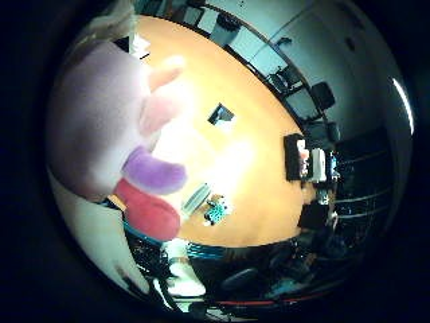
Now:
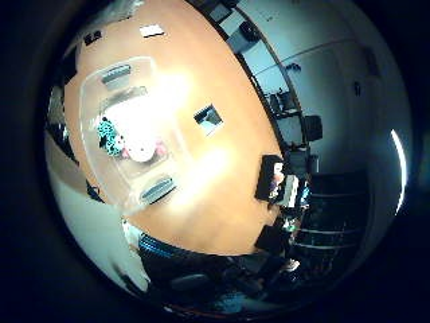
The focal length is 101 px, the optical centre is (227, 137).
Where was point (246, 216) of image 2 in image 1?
[282, 200]
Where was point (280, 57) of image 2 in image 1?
[267, 35]
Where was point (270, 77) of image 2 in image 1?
[265, 58]
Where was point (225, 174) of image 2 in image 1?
[252, 165]
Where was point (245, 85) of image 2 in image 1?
[243, 74]
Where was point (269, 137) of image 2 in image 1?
[284, 118]
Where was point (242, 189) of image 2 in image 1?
[272, 174]
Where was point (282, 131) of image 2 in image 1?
[294, 107]
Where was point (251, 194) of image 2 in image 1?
[282, 177]
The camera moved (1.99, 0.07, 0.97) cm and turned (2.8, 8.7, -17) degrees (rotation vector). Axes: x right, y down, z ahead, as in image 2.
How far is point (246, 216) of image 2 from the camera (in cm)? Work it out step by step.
In image 1: (282, 200)
Lens distortion: too large to triangulate
Depth by eye ≈ 68.5 cm
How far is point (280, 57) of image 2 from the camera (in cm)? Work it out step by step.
In image 1: (267, 35)
Lens distortion: too large to triangulate
Depth by eye ≈ 176.7 cm
